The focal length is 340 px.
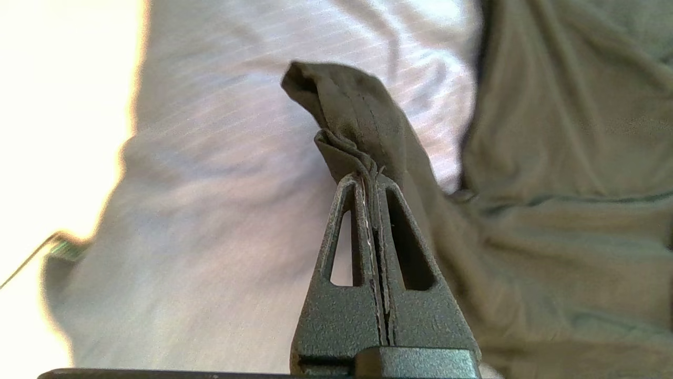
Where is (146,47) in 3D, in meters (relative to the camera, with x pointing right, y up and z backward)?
(-0.122, 0.095, -0.218)

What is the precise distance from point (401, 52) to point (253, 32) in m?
0.10

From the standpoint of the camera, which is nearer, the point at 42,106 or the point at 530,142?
the point at 42,106

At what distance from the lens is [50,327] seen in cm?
22.0

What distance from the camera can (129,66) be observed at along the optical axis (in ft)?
0.71

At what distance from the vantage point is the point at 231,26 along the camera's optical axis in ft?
0.72

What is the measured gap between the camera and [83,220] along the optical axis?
0.727 ft

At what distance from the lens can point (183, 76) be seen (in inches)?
8.70

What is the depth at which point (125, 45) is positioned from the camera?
0.22 metres

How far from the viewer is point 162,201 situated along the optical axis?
0.741ft

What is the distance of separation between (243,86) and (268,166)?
5.4 cm

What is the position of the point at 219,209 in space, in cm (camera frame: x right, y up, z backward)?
(-7.8, -1.0, -22.7)

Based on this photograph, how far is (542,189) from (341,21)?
0.716 ft

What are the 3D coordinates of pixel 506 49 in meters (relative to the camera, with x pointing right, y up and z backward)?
(0.138, 0.118, -0.277)

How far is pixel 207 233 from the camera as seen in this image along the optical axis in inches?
8.96

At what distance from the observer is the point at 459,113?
0.27 meters

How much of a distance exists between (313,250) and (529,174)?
0.20 meters

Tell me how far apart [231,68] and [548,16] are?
10.58 inches

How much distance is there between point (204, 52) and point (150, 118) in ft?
0.18
